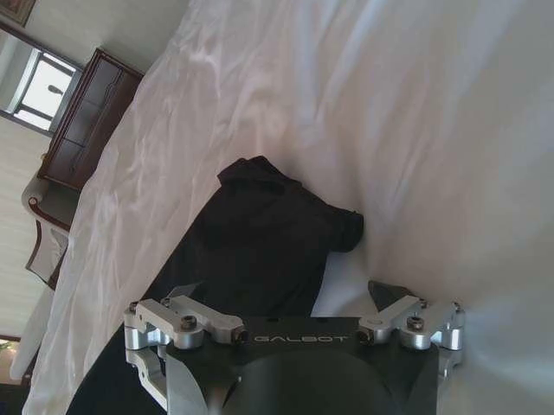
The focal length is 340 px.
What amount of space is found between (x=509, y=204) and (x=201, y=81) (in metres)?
0.569

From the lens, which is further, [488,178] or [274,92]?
[274,92]

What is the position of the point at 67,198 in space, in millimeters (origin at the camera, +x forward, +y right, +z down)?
(2954, -1801, -112)

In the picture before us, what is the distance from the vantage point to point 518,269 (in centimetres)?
13.9

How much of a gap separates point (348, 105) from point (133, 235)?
43.8 centimetres

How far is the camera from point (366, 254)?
0.668 ft

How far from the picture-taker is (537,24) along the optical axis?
16.7cm

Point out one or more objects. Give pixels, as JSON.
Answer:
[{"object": "shirt", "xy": [260, 242]}]

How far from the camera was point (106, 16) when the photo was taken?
2817mm

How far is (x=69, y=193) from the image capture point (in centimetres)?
300.8

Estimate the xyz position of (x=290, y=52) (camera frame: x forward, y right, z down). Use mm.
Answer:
(354, 18, -167)

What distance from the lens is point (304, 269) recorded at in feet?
0.708

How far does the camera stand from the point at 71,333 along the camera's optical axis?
640 millimetres

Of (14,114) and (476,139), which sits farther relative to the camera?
(14,114)

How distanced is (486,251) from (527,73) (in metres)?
0.089

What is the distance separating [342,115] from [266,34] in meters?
0.231

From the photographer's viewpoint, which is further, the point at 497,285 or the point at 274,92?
the point at 274,92

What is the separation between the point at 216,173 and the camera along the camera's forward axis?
0.403 meters
